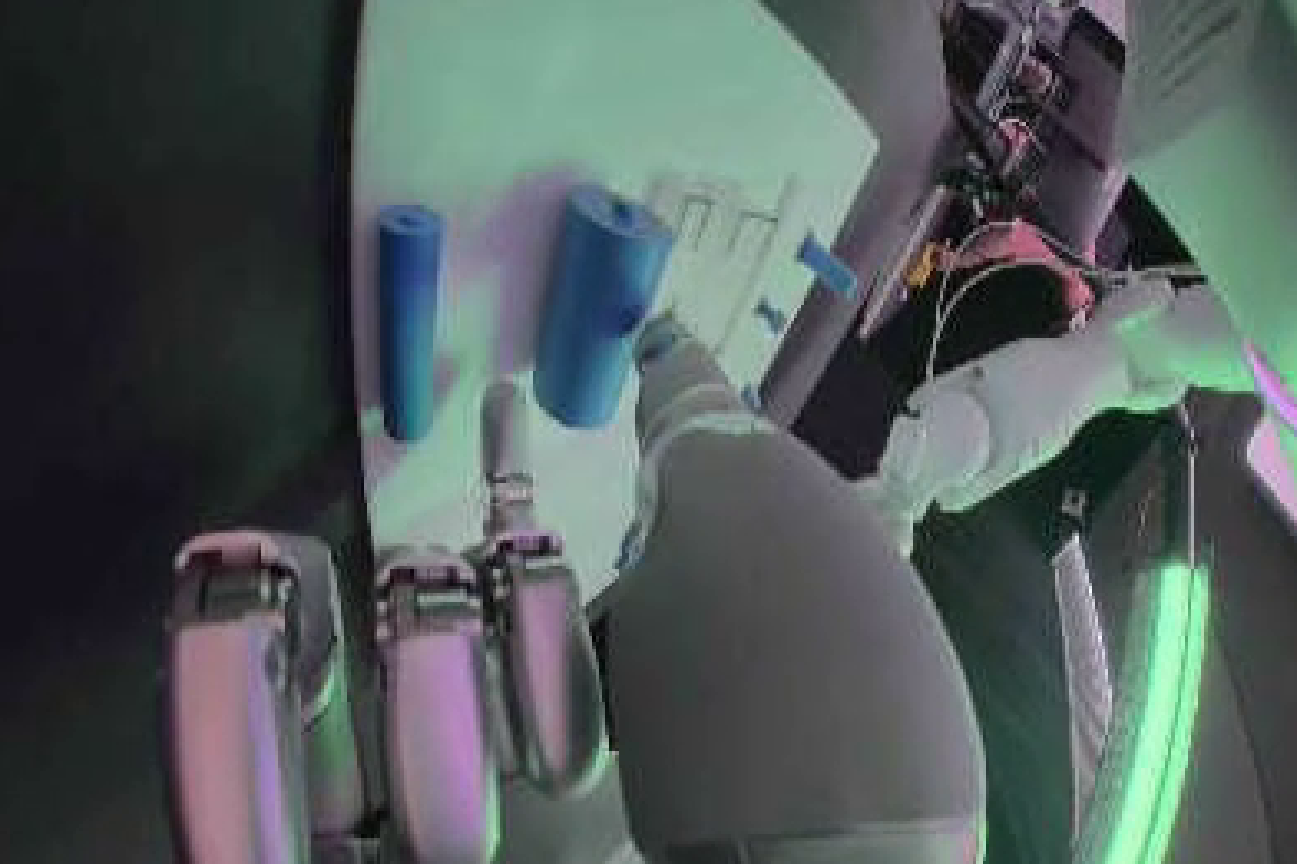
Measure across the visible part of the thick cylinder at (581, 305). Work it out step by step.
Physical size ≈ 3.1 cm
Endpoints: (545, 294), (640, 324)
Apparent size = √((640 - 545)² + (324 - 294)²) = 100 px
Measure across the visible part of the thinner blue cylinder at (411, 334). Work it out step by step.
Physical size ≈ 5.4 cm
Endpoints: (411, 206), (411, 441)
Apparent size = 441 - 206 = 235 px
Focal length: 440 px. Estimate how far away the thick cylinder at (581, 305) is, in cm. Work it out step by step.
Depth = focal length × physical size / apparent size = 440 × 3.1 / 100 = 13.6 cm
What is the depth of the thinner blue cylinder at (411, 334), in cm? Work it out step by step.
Depth = focal length × physical size / apparent size = 440 × 5.4 / 235 = 10.1 cm
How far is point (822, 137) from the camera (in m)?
0.21
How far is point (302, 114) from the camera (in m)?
0.06
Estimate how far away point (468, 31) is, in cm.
7.4
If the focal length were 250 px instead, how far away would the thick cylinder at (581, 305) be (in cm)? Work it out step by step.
Depth = focal length × physical size / apparent size = 250 × 3.1 / 100 = 7.8 cm
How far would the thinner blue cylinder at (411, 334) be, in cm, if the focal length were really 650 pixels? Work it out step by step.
Depth = focal length × physical size / apparent size = 650 × 5.4 / 235 = 14.9 cm
